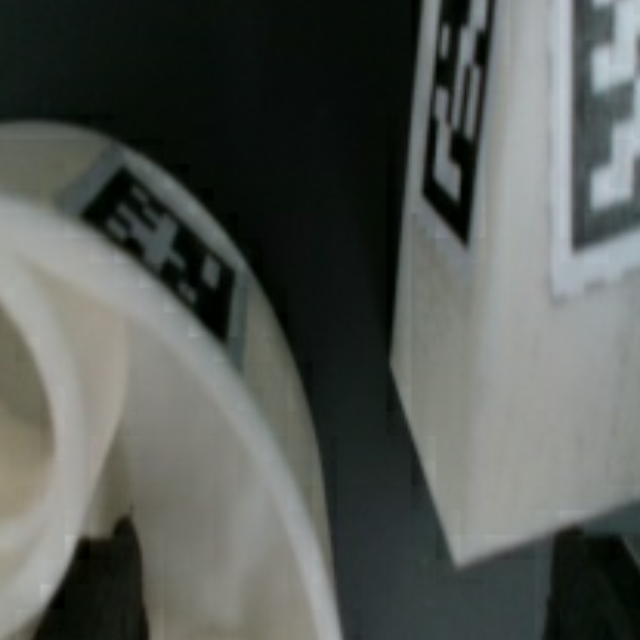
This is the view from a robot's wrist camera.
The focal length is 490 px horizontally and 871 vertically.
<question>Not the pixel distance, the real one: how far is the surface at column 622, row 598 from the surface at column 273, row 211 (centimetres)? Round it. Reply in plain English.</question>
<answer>The surface at column 273, row 211 lies at a distance from the surface at column 622, row 598 of about 6 centimetres.</answer>
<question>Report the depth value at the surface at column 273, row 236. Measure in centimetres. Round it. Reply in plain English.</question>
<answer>From the viewpoint of this photo, the surface at column 273, row 236 is 9 centimetres away.</answer>
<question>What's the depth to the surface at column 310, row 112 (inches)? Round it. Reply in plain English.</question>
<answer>The camera sees the surface at column 310, row 112 at a depth of 3 inches.</answer>
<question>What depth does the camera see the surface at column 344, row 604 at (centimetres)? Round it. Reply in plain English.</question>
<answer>The surface at column 344, row 604 is at a depth of 10 centimetres.</answer>
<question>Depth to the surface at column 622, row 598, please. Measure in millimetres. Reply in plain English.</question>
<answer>The distance between the lens and the surface at column 622, row 598 is 68 millimetres.</answer>
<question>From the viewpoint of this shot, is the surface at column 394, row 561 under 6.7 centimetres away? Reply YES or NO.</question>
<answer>NO</answer>
